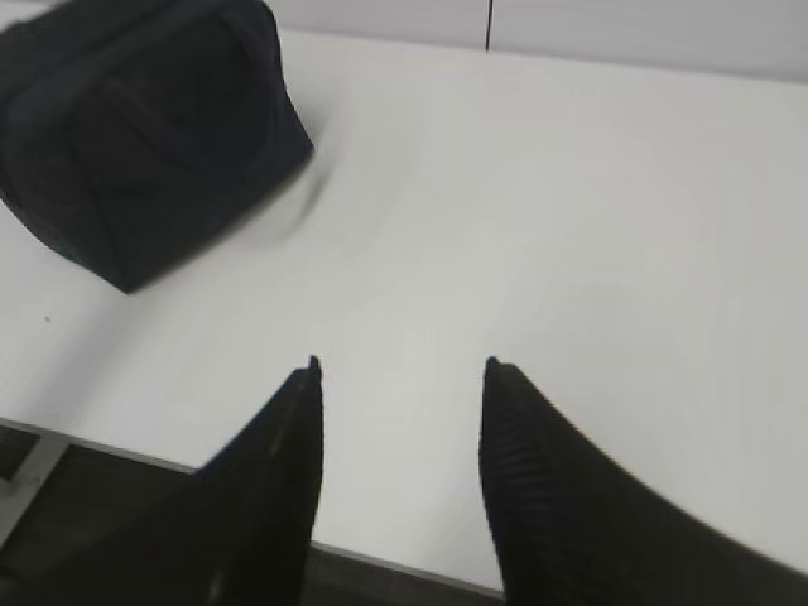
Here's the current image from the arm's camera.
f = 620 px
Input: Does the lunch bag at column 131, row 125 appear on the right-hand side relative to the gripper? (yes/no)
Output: No
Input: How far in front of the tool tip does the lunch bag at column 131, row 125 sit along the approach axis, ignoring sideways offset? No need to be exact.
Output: 33 cm
